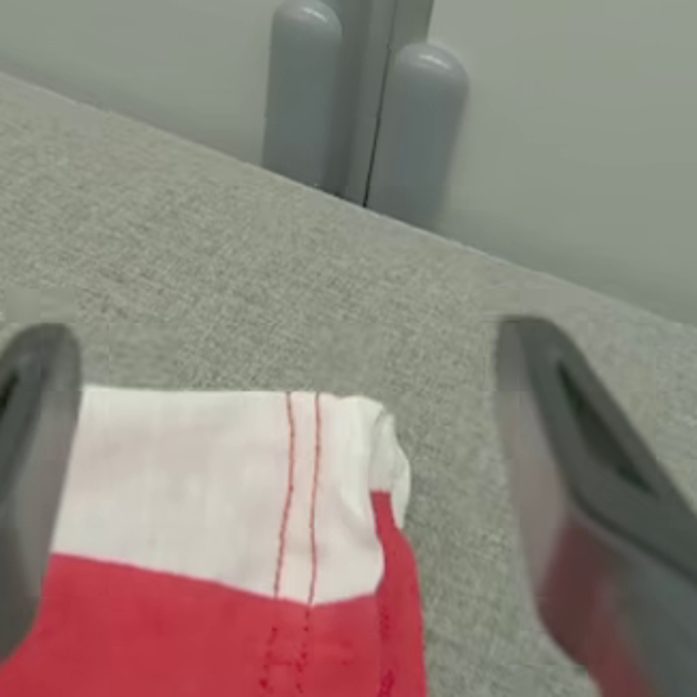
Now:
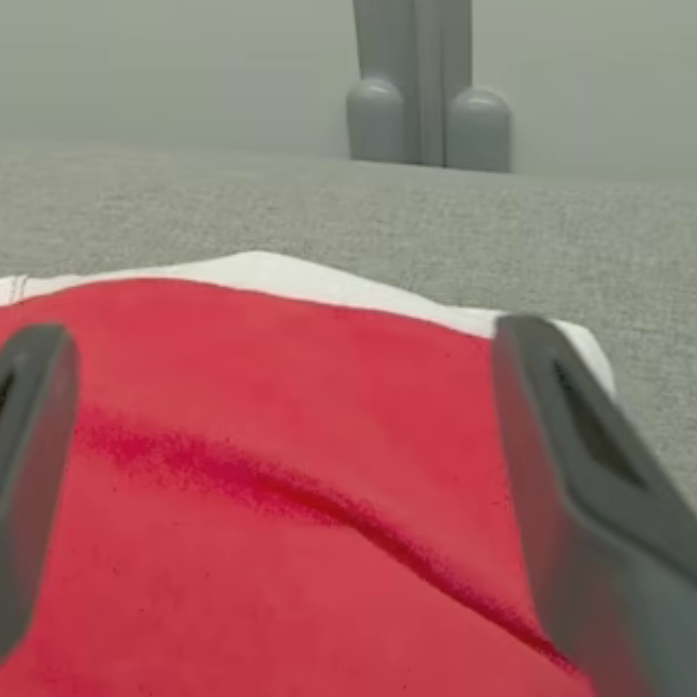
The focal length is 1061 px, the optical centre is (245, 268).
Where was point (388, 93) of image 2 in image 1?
[326, 21]
